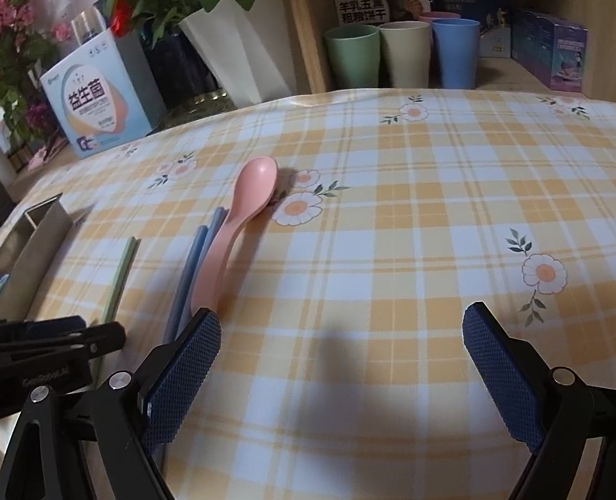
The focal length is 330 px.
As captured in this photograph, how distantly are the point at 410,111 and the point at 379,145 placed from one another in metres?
0.073

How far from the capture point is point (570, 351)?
11.9cm

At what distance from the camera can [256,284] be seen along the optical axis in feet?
0.669

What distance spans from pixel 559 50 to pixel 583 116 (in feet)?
0.523

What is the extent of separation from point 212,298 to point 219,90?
58.1 centimetres

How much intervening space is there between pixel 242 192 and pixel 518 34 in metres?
0.587

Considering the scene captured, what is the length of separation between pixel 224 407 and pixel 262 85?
1.261 ft

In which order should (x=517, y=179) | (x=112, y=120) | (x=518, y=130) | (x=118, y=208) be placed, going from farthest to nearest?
(x=112, y=120) > (x=118, y=208) > (x=518, y=130) > (x=517, y=179)

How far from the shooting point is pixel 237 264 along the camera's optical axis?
219 mm

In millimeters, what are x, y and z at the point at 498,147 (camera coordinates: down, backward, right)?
(-91, -246, 170)

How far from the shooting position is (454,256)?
18.1cm

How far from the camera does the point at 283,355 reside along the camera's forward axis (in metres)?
0.166

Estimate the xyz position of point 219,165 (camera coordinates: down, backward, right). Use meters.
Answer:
(-0.088, -0.329, -0.095)

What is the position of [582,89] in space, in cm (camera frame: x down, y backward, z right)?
(-25.1, -33.3, 43.5)

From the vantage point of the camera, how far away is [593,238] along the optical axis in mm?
156

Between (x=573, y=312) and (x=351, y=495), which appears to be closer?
(x=351, y=495)

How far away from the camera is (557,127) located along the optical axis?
24.9cm

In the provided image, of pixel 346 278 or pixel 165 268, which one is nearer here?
pixel 346 278

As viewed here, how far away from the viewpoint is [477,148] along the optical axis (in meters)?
0.251

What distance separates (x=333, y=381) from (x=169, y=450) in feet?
0.316

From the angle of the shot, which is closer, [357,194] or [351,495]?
[351,495]

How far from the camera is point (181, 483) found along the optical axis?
123mm

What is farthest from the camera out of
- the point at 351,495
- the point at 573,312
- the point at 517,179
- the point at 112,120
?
the point at 112,120
